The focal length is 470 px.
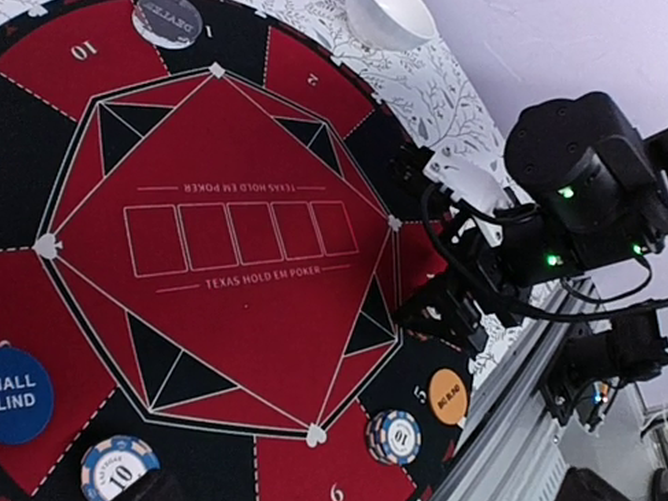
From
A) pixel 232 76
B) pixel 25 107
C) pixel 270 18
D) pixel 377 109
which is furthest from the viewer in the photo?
pixel 377 109

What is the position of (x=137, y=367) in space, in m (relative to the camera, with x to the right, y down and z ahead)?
(-0.110, 0.064, 0.241)

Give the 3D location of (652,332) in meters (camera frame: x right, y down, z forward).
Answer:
(0.351, 0.090, 0.430)

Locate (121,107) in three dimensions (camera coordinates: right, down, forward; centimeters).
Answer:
(-14.8, -9.8, 29.2)

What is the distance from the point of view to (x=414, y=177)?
316 mm

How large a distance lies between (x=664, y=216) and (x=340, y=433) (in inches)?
9.78

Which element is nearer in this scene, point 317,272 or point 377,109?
point 317,272

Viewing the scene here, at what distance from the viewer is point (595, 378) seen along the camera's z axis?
0.497 metres

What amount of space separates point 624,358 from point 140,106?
21.32 inches

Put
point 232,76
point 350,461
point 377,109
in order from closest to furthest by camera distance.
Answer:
1. point 350,461
2. point 232,76
3. point 377,109

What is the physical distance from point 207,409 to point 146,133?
0.185 meters

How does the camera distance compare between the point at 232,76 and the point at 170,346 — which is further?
the point at 232,76

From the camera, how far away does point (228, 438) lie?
256 mm

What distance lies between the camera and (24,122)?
243 millimetres

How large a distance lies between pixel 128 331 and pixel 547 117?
26.0 cm

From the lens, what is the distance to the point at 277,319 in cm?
31.0

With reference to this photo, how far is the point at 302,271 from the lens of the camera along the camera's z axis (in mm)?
338

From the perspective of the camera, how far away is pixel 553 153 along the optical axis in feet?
0.719

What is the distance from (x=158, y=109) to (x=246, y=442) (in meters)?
0.233

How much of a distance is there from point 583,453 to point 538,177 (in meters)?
0.455

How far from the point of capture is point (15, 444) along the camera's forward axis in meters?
0.181

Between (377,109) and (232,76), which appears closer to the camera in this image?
(232,76)

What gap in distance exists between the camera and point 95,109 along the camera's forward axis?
279 millimetres
